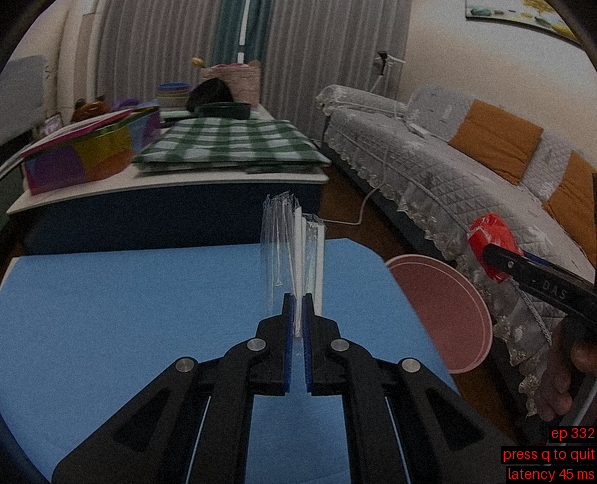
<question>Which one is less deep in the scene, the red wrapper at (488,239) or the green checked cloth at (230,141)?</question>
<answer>The red wrapper</answer>
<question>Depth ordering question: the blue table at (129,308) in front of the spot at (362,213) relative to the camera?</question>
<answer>Yes</answer>
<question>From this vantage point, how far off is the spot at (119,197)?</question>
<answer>8.7 inches</answer>
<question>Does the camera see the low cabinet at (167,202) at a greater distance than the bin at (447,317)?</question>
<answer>No</answer>
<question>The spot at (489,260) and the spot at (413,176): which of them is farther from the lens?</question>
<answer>The spot at (413,176)</answer>
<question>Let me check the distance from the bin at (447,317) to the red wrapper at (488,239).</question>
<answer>12.8 inches</answer>
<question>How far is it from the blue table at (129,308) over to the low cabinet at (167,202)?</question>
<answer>5.4 inches</answer>
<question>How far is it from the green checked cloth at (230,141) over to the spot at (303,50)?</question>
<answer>74.4 inches</answer>
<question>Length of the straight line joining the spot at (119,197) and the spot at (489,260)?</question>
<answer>16.0 inches</answer>
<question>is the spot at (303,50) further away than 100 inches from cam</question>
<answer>No</answer>
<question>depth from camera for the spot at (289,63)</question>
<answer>60.5 inches</answer>
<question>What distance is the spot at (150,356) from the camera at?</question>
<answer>6.7 inches</answer>
